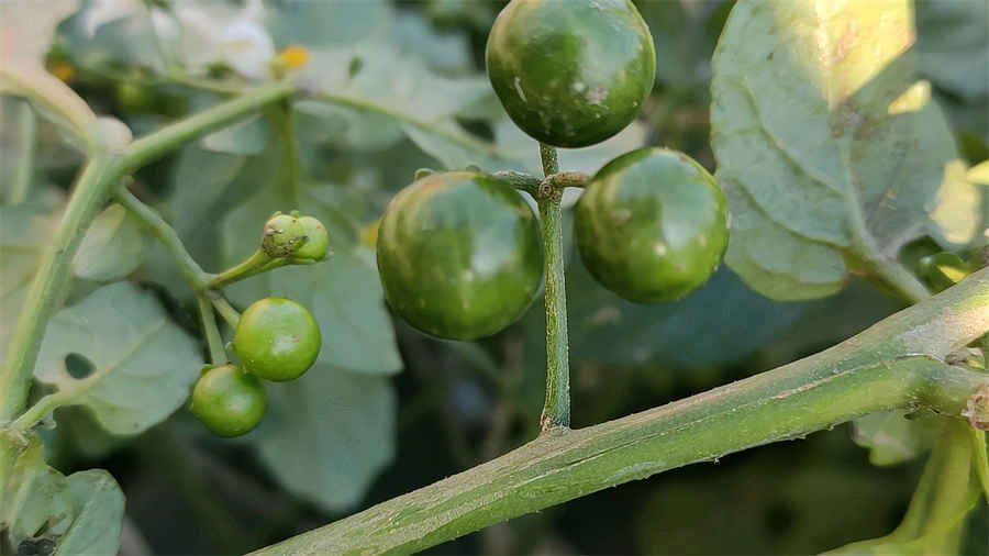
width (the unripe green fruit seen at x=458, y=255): 10 millimeters.
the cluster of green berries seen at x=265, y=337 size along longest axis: 16 millimeters.
